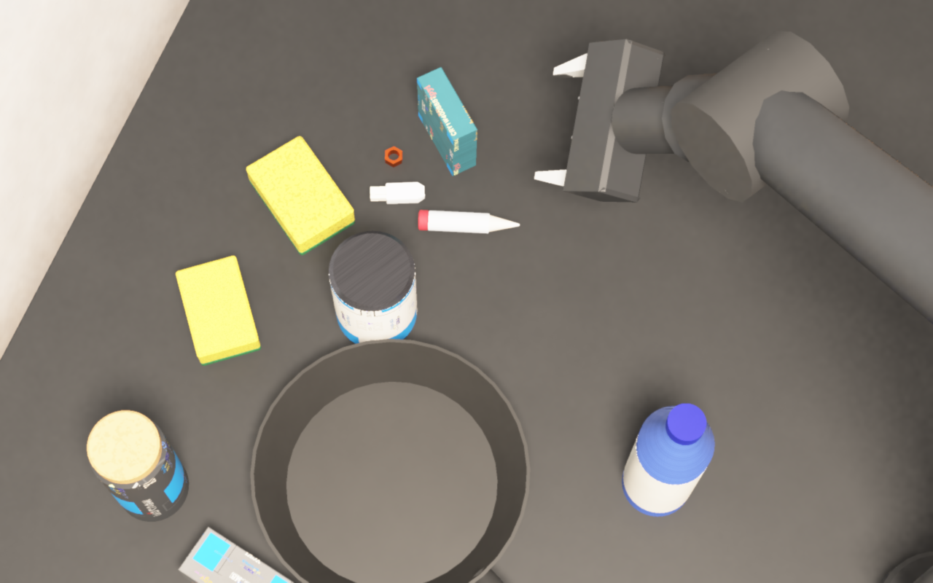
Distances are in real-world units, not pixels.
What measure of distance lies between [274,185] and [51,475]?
1.079ft

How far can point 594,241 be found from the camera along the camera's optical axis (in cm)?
151.0

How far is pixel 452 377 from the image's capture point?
1.436 m

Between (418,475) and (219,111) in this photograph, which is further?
(219,111)

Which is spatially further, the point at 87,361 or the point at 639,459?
the point at 87,361

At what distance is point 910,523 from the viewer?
1420 mm

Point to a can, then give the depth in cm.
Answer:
[373,287], 137.4 cm

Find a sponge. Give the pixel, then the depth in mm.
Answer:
(218, 310), 1452 mm

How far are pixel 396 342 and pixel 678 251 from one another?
0.285 meters

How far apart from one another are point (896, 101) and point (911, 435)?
1.098ft

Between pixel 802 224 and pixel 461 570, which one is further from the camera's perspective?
pixel 802 224

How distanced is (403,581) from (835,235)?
20.43 inches

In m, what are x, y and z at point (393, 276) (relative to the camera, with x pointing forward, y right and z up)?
(1.378, -0.062, 0.013)

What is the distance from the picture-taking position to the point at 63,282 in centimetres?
149.0

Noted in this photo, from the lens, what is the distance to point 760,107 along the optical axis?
1.160 metres

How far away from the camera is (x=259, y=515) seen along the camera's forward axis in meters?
1.370

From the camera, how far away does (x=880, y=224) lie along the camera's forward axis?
1.038m

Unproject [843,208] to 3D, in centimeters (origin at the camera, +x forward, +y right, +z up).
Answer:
(106.9, 25.0, 5.5)

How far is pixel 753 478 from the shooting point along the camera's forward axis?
143.2 cm
